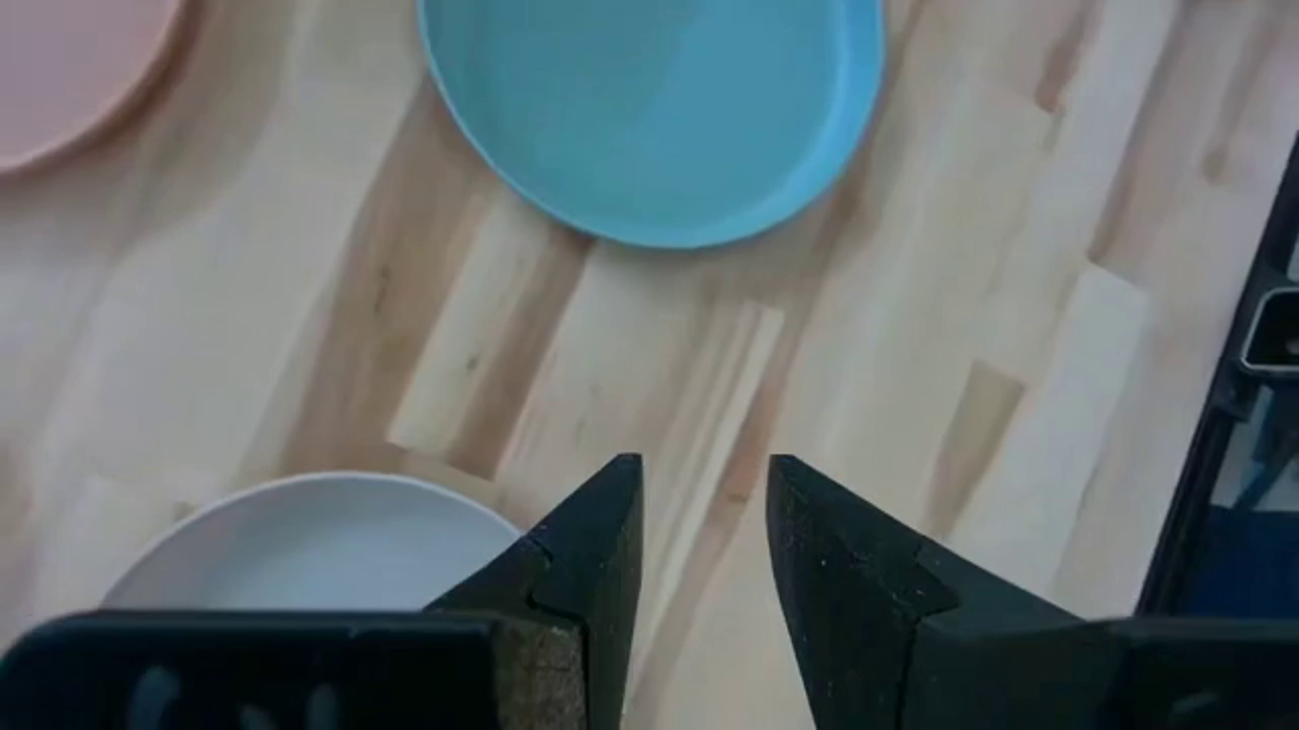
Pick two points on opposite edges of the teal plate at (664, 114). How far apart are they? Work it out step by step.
Physical size: about 16.7 cm
Edge pixels: (459, 124), (865, 124)
Size in pixels = 865 - 459 = 406 px
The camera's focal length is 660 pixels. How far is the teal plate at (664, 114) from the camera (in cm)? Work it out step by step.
Distance from the camera = focal length * physical size / size in pixels = 660 * 16.7 / 406 = 27.1 cm
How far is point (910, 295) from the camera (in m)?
0.302
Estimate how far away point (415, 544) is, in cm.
25.5
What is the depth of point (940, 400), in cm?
30.4
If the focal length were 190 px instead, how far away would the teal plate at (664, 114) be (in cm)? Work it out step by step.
Distance from the camera = focal length * physical size / size in pixels = 190 * 16.7 / 406 = 7.8 cm
